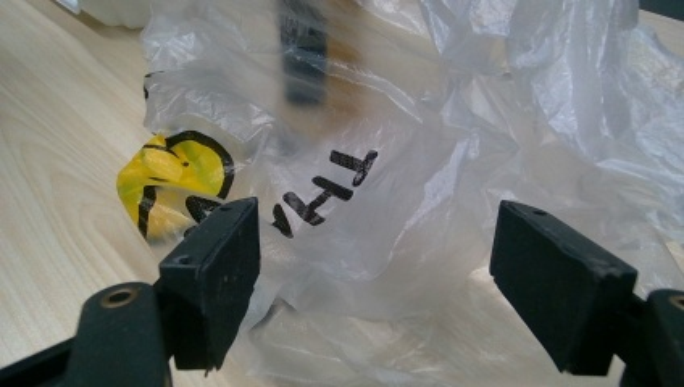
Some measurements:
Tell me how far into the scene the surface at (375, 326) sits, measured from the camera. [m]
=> 0.166
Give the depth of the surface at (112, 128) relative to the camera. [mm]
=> 247
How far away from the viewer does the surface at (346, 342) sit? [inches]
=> 6.3
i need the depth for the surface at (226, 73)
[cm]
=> 20.7
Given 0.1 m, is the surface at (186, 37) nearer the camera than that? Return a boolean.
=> false
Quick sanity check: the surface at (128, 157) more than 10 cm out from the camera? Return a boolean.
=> true
